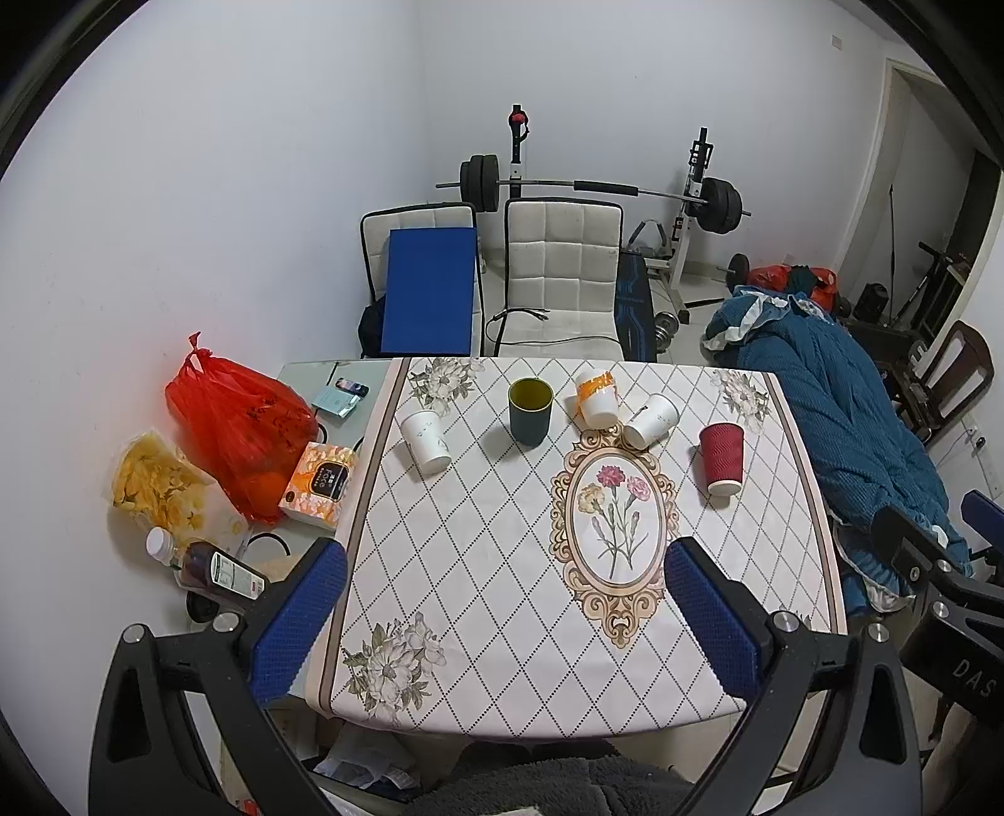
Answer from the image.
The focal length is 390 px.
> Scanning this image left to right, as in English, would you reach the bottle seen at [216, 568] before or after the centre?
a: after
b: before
b
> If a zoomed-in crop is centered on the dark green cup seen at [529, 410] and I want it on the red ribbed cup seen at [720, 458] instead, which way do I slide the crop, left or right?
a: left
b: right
b
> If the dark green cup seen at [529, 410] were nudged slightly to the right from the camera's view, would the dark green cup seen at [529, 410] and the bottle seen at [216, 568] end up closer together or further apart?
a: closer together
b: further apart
b
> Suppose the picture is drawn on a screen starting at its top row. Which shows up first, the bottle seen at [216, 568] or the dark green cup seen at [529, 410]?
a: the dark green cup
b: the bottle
a
